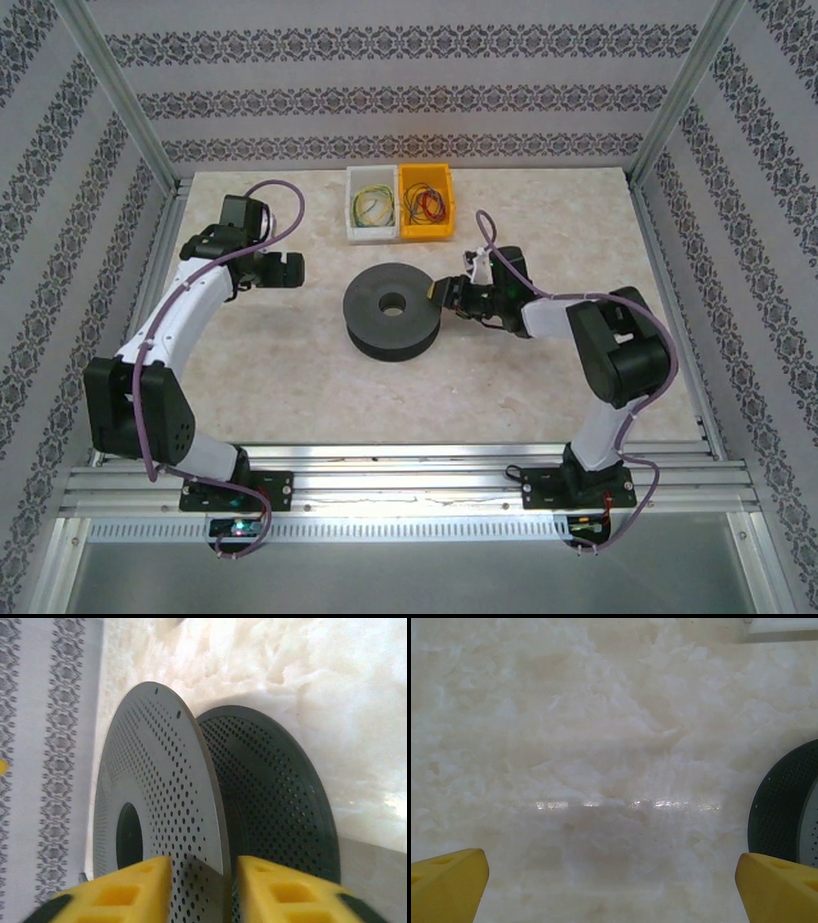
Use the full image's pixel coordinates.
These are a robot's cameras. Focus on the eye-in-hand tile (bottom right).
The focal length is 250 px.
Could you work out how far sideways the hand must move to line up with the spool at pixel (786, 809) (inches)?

Roughly 6.2 in right.

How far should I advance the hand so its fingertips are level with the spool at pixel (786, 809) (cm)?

Roughly 11.8 cm.

